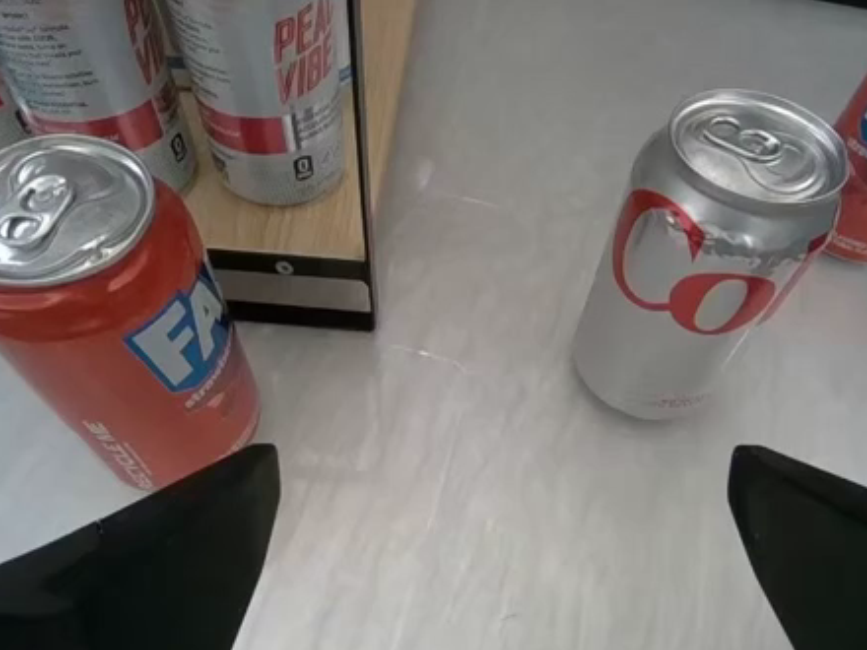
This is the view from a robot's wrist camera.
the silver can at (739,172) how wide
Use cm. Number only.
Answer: 6.1
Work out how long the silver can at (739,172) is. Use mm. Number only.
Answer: 126
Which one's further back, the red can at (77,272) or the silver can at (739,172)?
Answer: silver can
